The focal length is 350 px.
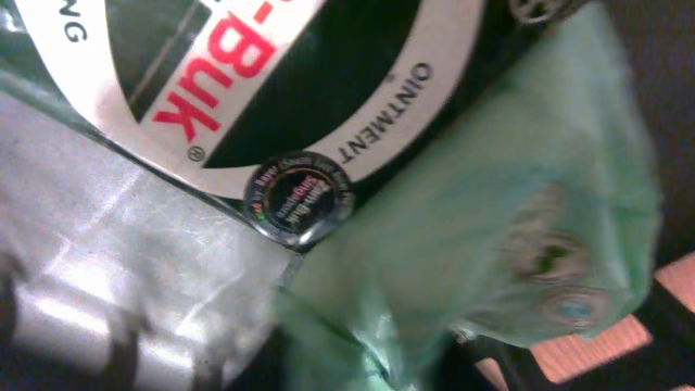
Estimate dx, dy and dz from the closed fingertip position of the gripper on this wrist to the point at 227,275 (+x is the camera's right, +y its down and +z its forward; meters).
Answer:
(-0.035, -0.011, 0.007)

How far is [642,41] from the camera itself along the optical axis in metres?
0.08

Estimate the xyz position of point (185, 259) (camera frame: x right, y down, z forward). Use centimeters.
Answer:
(-4.6, 1.7, 9.7)

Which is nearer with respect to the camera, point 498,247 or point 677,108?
point 498,247

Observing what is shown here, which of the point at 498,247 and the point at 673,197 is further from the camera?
the point at 673,197

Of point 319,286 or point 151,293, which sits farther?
point 151,293

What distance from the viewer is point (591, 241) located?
0.07 m

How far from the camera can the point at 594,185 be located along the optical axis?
2.54 inches

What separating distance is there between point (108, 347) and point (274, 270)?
59 millimetres

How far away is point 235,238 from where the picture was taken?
9.5 centimetres

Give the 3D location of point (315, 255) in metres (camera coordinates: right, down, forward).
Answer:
(-0.007, 0.012, 0.073)

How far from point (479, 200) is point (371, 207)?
20 mm

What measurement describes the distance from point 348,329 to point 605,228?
0.178ft

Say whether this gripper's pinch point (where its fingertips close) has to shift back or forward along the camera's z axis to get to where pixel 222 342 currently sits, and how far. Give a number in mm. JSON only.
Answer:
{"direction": "forward", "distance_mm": 22}

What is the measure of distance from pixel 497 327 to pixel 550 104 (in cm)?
4.8

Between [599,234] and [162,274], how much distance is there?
10.7 cm

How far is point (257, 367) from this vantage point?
6.4 cm

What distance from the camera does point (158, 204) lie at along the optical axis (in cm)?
8.6

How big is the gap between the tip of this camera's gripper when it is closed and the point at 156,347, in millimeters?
67

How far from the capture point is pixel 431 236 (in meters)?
0.07

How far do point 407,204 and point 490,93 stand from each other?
0.079 ft

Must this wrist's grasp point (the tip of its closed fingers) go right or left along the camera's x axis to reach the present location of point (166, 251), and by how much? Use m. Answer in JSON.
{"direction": "left", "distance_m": 0.049}

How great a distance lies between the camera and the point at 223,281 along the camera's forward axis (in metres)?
0.10

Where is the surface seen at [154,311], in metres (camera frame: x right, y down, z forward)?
(-0.060, 0.035, 0.106)

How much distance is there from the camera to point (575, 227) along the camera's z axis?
6.7cm
